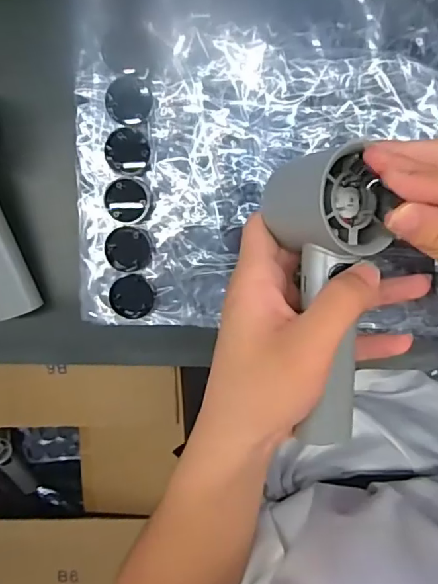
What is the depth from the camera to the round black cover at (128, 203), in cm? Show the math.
Edge pixels: (103, 200), (152, 200)
True size parallel to the image plane ≈ 3.2 cm
Apparent size = 152 - 103 = 49 px
Focal length ≈ 520 px
Distance = focal length × true size / apparent size = 520 × 3.2 / 49 = 34.0 cm
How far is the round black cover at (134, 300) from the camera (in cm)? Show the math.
Edge pixels: (131, 274), (131, 320)
True size parallel to the image plane ≈ 3.2 cm
Apparent size = 320 - 274 = 46 px
Distance = focal length × true size / apparent size = 520 × 3.2 / 46 = 36.2 cm
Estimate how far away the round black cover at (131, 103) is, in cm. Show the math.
Edge pixels: (129, 75), (129, 125)
True size parallel to the image plane ≈ 3.2 cm
Apparent size = 125 - 75 = 50 px
Distance = focal length × true size / apparent size = 520 × 3.2 / 50 = 33.3 cm
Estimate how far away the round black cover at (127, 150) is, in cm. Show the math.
Edge pixels: (103, 150), (150, 150)
True size parallel to the image plane ≈ 3.1 cm
Apparent size = 150 - 103 = 47 px
Distance = focal length × true size / apparent size = 520 × 3.1 / 47 = 34.3 cm
